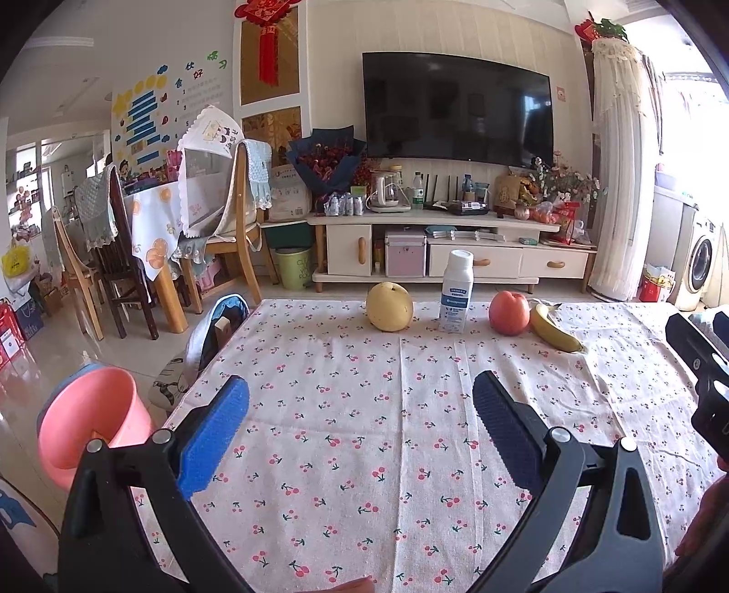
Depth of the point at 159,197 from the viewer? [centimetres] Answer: ~101.3 cm
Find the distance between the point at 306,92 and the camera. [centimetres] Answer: ~135.2 cm
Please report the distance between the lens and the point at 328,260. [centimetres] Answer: ~152.9 cm
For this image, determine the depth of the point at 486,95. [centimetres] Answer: ~121.6 cm
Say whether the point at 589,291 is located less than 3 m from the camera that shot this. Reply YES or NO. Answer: YES
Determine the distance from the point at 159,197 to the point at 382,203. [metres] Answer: ~1.139 m
